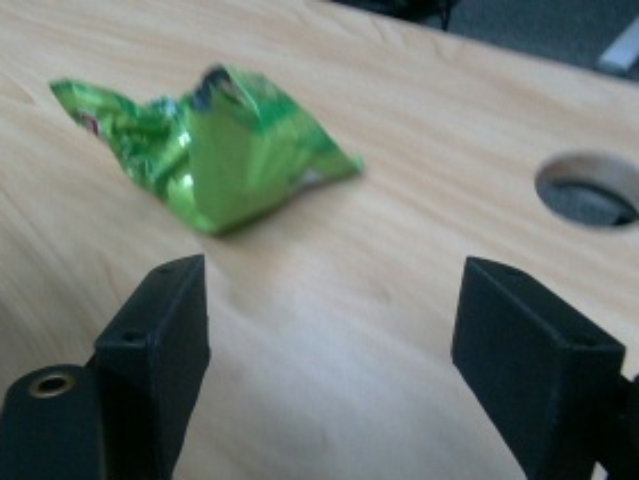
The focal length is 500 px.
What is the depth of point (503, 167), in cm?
23.9
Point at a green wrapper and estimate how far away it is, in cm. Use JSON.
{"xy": [212, 142], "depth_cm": 18.5}
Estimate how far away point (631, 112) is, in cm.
25.0
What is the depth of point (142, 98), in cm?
31.5
